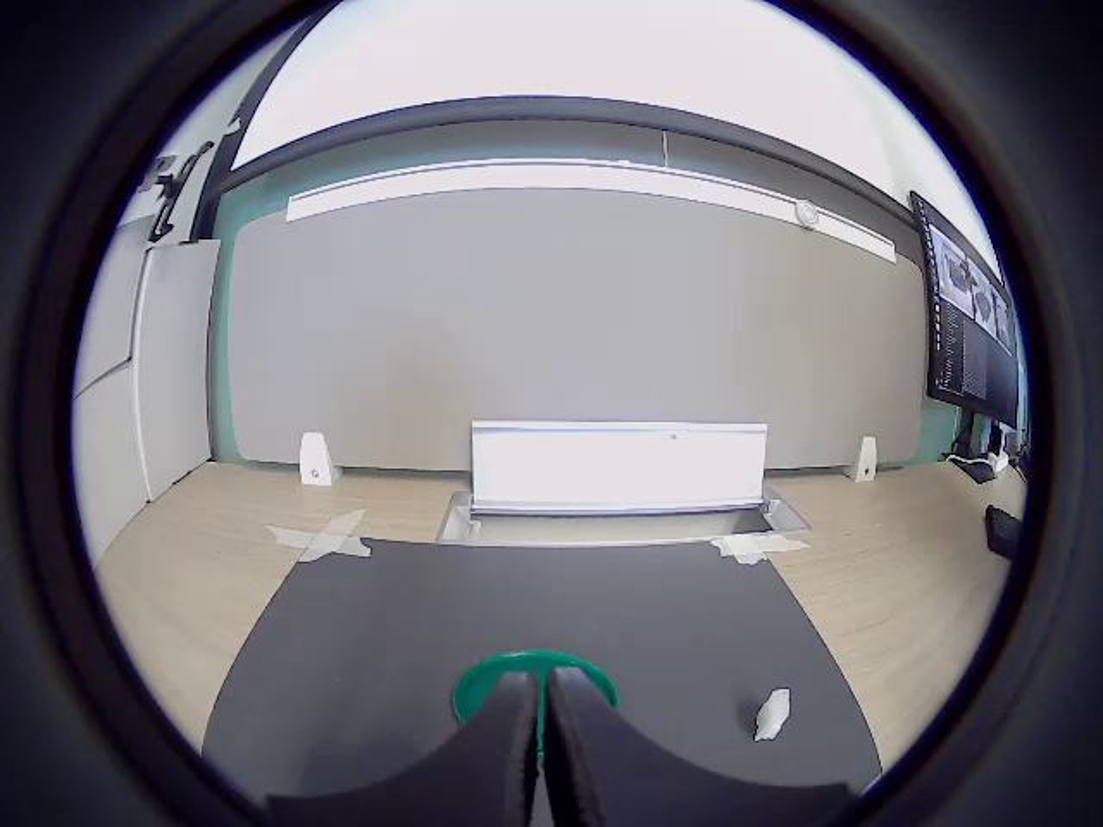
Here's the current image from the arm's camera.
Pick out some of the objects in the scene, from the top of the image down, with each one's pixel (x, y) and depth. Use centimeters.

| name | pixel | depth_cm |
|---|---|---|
| small white object | [807, 214] | 42.8 |
| gray desk partition | [386, 329] | 46.8 |
| small white object | [316, 466] | 48.8 |
| small white object | [864, 467] | 51.6 |
| black desk mat | [350, 671] | 22.6 |
| green plate | [474, 686] | 23.1 |
| small white object | [776, 708] | 17.5 |

